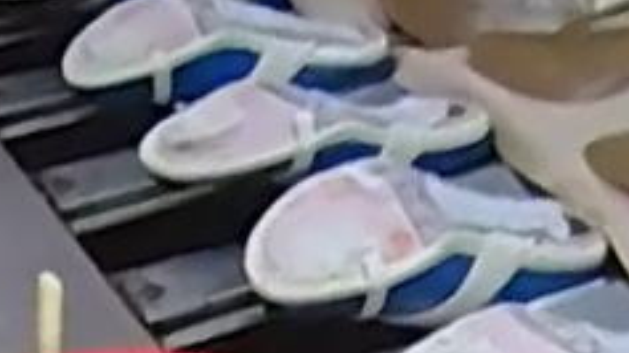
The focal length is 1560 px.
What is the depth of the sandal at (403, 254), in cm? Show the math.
Edge pixels: (261, 214), (600, 269)
Physical size ≈ 18.9 cm
Apparent size = √((600 − 261)² + (269 − 214)²) = 343 px
Depth = focal length × physical size ÷ apparent size = 1560 × 18.9 ÷ 343 = 86.0 cm
